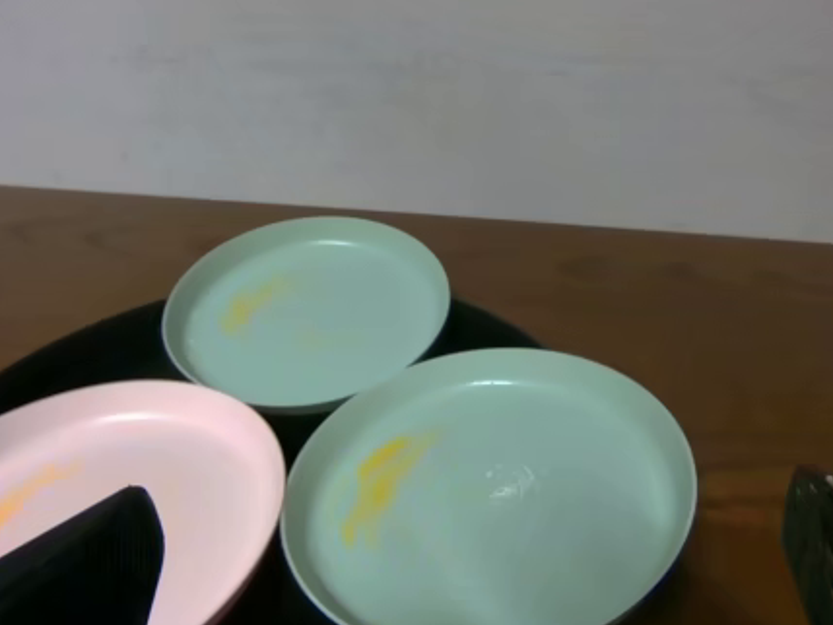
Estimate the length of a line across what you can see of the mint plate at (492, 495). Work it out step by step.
True size: about 18.2 cm
Edge pixels: (284, 498), (698, 498)
Size in pixels = 698 - 284 = 414 px
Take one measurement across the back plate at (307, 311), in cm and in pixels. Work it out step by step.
True size: about 17.8 cm
Edge pixels: (179, 370), (431, 253)
Size in pixels = sqrt((431 - 179)^2 + (370 - 253)^2) = 278 px
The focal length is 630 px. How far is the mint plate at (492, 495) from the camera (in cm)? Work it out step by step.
Depth = focal length * true size / size in pixels = 630 * 18.2 / 414 = 27.7 cm
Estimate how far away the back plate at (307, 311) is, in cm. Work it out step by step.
Depth = focal length * true size / size in pixels = 630 * 17.8 / 278 = 40.3 cm
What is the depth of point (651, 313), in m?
0.46
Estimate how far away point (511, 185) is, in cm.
57.8
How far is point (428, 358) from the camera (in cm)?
37.9
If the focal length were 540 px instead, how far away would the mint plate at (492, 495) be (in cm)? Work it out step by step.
Depth = focal length * true size / size in pixels = 540 * 18.2 / 414 = 23.7 cm
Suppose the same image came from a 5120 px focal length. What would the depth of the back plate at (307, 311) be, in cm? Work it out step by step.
Depth = focal length * true size / size in pixels = 5120 * 17.8 / 278 = 327.8 cm
